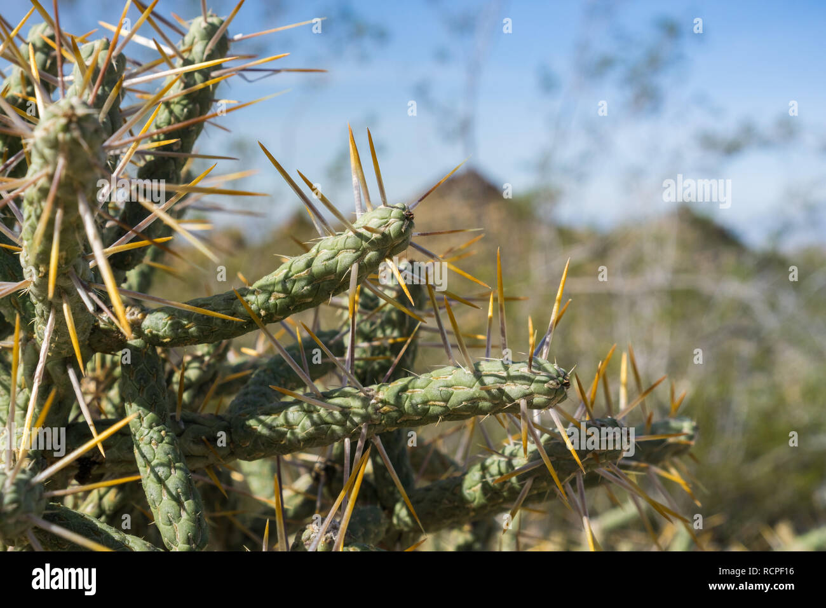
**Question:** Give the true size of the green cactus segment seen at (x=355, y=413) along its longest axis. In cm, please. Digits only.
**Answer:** 13.0

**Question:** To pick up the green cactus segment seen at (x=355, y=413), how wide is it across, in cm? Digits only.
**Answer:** 1.3

